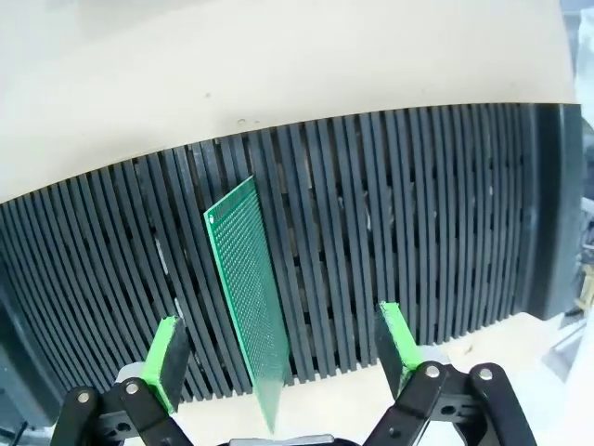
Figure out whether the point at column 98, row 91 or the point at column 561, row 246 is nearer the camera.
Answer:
point at column 98, row 91
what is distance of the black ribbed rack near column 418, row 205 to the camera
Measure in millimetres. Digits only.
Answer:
200
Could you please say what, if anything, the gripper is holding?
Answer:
The gripper does not appear to be holding anything, as its fingers are open and apart.
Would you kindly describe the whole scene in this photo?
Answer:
A black rack with many parallel ribs lies on a pale surface, and a green perforated board is standing in one of its slots. Two gripper fingers with bright green edges reach in from the bottom of the view. Some blurry, cluttered items can be seen at the right edge.
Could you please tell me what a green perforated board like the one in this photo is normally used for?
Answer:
It is normally used for mounting and connecting electronic components to build circuits.
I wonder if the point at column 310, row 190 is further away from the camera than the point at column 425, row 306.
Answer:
no
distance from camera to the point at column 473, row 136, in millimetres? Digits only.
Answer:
193
